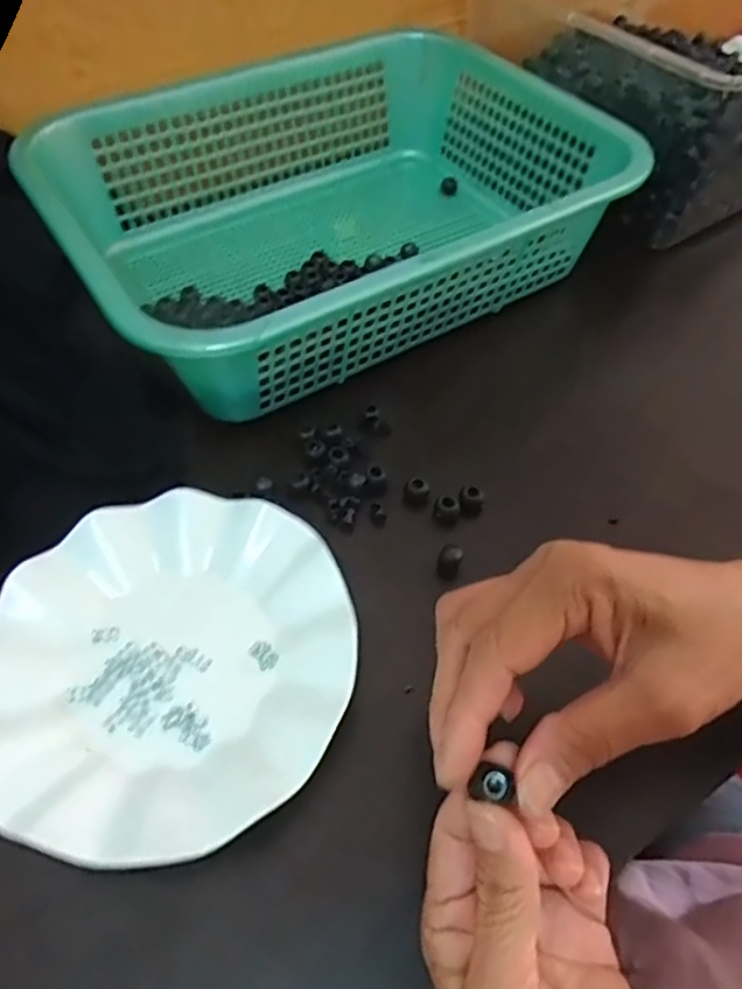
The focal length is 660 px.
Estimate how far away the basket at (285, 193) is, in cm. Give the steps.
Edge pixels: (118, 331), (607, 114)
Actual size ≈ 40.8 cm
Size in pixels = √((607 − 118)² + (331 − 114)²) = 535 px
Distance = focal length × actual size ÷ size in pixels = 660 × 40.8 ÷ 535 = 50.3 cm
